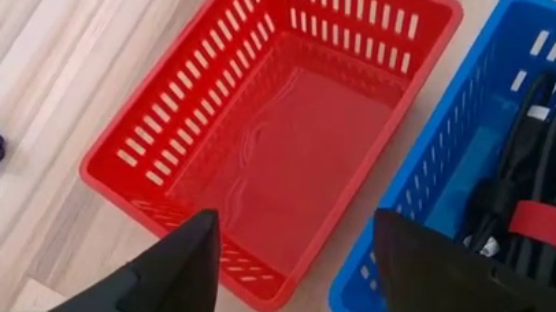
distant one of the point at <311, 25>, the point at <389, 245> = The point at <311, 25>
true distance the point at <389, 245> to the point at <348, 21> = 0.165 m
the point at <348, 21> range from camera = 0.234 m
